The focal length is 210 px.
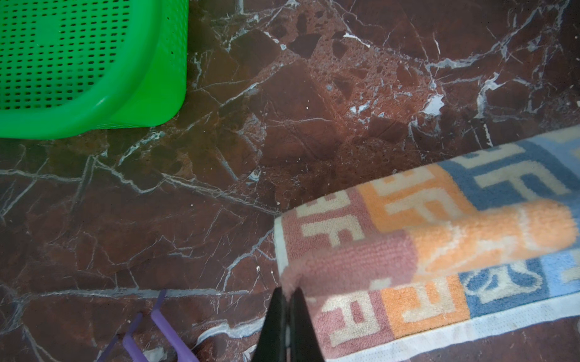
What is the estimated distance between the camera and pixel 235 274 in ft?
0.64

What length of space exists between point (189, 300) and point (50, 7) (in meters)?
0.32

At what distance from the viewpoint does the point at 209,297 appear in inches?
7.70

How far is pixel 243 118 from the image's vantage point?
20.4 cm

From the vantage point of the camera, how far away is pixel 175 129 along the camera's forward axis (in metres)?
0.21

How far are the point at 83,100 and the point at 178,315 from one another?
0.18m

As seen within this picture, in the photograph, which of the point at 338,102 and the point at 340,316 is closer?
the point at 340,316

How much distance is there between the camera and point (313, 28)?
0.669 feet

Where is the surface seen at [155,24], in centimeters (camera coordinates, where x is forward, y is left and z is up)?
(11.4, 7.3, 7.9)

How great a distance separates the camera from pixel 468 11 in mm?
193

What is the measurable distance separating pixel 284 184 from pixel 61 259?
233 millimetres

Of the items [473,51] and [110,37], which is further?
[110,37]

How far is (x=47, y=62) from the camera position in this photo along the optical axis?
0.22 meters

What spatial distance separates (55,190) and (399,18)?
0.38m

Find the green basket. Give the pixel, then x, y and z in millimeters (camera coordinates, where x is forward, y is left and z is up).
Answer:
(153, 90), at (157, 101, 63)

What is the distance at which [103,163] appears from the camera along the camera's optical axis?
213 millimetres

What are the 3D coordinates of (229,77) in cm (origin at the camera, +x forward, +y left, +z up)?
(20.8, 5.9, 9.6)

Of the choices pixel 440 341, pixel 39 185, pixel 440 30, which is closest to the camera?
pixel 440 341
